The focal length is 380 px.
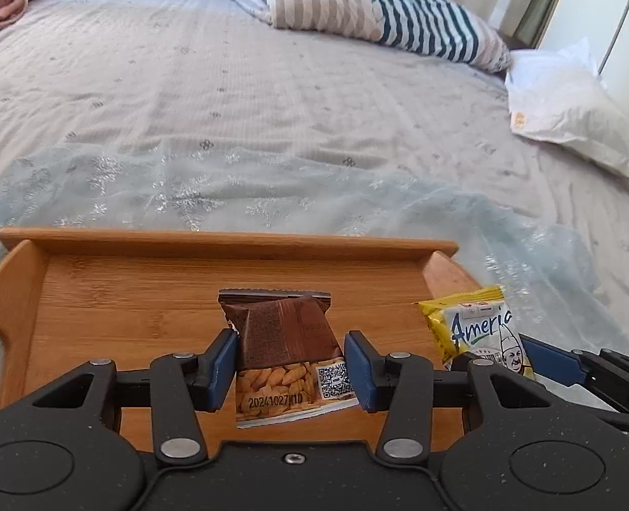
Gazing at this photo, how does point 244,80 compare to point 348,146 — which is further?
point 244,80

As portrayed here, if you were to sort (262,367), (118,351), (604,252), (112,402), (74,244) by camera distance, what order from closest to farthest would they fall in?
(112,402) → (262,367) → (118,351) → (74,244) → (604,252)

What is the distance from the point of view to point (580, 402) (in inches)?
10.15

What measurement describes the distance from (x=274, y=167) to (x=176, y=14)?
2.178ft

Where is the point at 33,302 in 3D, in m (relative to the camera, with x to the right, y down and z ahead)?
(-0.177, 0.031, 0.191)

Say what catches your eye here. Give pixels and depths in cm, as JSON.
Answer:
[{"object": "striped pillow", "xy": [373, 18], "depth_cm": 86.6}, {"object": "wooden tray", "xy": [93, 292], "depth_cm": 21.4}, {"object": "white pillow", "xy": [571, 114], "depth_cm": 69.0}, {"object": "yellow packet", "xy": [475, 328], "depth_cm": 20.2}, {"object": "pale blue sheer cloth", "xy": [195, 185], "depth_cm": 30.9}, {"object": "brown snack packet", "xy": [284, 333], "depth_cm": 15.2}]

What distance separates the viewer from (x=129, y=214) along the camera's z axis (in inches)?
10.54

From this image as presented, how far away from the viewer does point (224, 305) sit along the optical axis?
16.1 centimetres

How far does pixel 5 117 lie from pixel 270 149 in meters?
0.334

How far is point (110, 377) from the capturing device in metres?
0.083

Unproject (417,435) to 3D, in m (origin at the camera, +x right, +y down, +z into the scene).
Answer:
(0.020, 0.035, 0.065)

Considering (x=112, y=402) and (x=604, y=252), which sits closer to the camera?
(x=112, y=402)

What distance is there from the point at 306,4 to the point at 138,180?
747 millimetres

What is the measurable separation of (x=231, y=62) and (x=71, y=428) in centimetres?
61.6

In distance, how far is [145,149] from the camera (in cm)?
32.8

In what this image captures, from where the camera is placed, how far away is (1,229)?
201 mm

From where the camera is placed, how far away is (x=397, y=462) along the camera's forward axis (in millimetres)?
58

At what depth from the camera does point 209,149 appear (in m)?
0.351
